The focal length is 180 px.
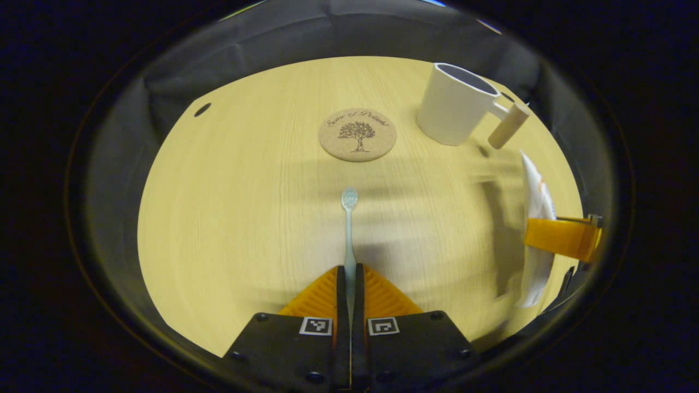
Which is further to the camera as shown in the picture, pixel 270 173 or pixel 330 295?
pixel 270 173

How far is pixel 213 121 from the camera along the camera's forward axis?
0.748 feet

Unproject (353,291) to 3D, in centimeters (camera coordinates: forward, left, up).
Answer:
(11.4, -0.3, -7.5)

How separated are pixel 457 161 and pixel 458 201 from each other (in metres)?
0.058

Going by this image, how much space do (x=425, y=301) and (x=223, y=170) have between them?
29.9cm

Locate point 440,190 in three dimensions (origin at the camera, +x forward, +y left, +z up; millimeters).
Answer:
(169, -97, 15)

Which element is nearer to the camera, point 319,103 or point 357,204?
point 357,204

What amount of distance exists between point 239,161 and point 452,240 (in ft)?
0.896

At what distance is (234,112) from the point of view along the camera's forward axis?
0.230 meters

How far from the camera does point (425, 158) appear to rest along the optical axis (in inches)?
7.12

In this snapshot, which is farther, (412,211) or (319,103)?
(319,103)

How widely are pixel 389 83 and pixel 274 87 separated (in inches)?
8.41

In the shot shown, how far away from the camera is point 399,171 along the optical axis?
176 mm

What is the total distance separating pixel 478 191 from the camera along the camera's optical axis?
16.8 centimetres

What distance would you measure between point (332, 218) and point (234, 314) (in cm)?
18.6

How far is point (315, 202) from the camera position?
16.9 centimetres

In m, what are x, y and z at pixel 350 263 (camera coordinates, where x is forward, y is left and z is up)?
(0.144, -0.001, -0.060)

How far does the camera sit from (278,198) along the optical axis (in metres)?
0.172

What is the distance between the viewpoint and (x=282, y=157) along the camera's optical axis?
18.7cm

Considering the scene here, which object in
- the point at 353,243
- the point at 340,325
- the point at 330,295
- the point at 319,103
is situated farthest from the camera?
the point at 319,103

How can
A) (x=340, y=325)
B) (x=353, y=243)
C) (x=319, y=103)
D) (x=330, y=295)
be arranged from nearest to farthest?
(x=340, y=325) → (x=330, y=295) → (x=353, y=243) → (x=319, y=103)

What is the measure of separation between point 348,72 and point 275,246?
0.355 metres

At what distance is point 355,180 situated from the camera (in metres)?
0.175
